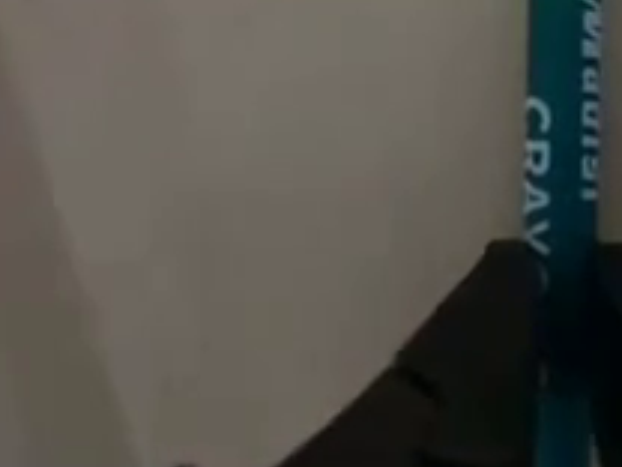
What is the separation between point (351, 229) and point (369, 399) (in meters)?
0.04

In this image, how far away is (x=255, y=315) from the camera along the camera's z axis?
4.39 inches

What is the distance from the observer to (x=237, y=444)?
115 millimetres

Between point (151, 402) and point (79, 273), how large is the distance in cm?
1.7

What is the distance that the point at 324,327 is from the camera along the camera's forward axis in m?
0.11

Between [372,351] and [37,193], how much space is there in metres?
0.04

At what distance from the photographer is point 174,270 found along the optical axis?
113 millimetres

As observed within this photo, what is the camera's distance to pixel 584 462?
99 mm

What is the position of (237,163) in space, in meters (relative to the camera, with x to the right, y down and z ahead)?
(-0.008, -0.008, 0.109)

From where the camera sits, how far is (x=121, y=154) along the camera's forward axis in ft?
0.37

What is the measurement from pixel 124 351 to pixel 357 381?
1.06 inches

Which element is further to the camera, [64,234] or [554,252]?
[64,234]

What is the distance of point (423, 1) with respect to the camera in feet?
0.33

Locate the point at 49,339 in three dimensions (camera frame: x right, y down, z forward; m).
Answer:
(-0.029, 0.012, 0.119)

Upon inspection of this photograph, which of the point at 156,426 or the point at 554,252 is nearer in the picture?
the point at 554,252

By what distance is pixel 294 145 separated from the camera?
10.7cm

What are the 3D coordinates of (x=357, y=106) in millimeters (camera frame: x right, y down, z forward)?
(5, -14, 104)

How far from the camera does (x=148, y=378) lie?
0.382 feet

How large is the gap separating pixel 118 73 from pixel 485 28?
1.62 inches
